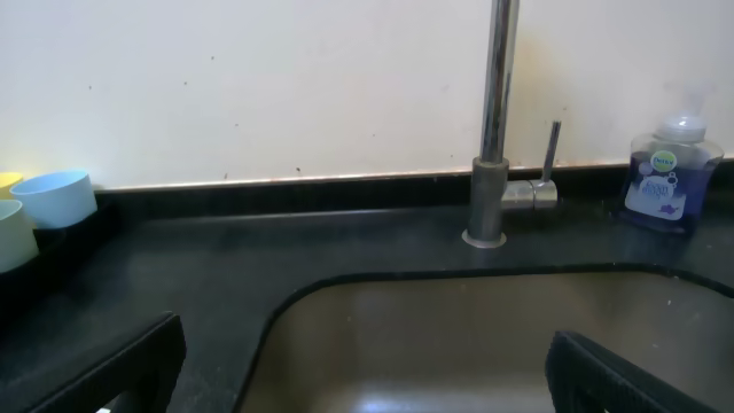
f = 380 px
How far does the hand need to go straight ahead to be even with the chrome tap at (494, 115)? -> 28.8cm
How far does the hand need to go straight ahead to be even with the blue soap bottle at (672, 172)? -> 26.6cm
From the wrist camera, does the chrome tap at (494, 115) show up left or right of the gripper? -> right
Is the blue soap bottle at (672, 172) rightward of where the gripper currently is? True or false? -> true
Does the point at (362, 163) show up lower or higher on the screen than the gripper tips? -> higher
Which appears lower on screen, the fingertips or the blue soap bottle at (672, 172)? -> the fingertips
